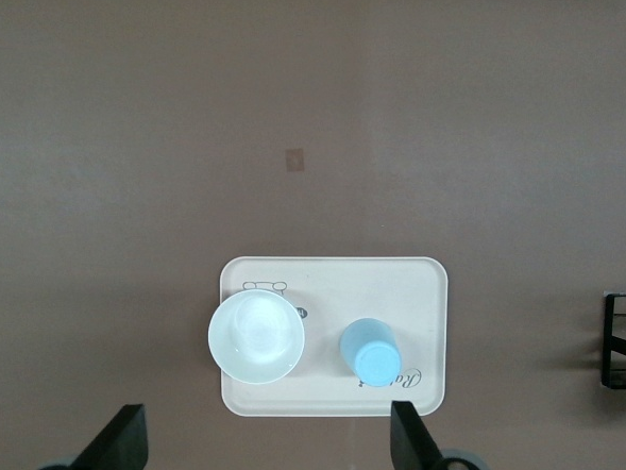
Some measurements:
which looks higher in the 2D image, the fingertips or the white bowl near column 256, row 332 the white bowl near column 256, row 332
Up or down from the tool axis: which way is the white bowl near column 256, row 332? down
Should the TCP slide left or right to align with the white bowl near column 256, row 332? left
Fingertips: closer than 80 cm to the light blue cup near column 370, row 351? yes
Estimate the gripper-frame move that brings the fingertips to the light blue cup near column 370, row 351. right by 9.6 cm; down by 7.8 cm; forward by 31.0 cm
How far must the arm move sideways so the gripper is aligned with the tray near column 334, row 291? right by 6.1 cm
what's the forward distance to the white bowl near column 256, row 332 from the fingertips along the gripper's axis 37.9 cm
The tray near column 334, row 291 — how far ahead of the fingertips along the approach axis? 39.6 cm
